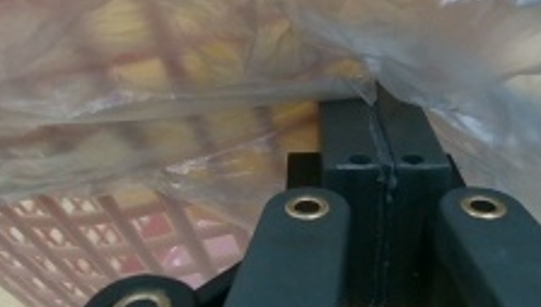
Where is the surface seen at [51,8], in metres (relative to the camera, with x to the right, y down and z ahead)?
(-0.043, -0.029, 0.105)

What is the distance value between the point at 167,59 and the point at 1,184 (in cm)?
5.1

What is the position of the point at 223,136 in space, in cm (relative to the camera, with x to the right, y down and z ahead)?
(-1.1, -0.4, 12.6)

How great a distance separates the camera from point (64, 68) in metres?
0.116

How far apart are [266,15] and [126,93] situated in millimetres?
37

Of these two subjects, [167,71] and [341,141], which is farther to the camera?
[167,71]

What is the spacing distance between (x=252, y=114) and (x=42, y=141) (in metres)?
0.054

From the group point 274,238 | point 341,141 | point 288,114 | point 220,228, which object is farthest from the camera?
point 220,228

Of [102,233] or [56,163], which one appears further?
[102,233]

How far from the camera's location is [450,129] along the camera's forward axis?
11.6cm

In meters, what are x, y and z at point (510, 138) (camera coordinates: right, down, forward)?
(0.055, -0.003, 0.115)

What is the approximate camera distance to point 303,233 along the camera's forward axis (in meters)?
0.071

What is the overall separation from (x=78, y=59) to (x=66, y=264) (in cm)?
9.5

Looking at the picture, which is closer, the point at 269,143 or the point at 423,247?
the point at 423,247

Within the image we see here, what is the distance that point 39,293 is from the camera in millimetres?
209

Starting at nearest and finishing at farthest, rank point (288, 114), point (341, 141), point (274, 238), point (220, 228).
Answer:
point (274, 238), point (341, 141), point (288, 114), point (220, 228)

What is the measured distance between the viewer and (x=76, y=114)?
0.124 meters

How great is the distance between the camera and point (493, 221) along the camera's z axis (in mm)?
71

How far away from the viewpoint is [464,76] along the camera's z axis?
10.6cm

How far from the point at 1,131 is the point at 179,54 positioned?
4.5cm

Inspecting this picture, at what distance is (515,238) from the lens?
67mm

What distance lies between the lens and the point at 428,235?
0.278ft

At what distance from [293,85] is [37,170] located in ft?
0.221
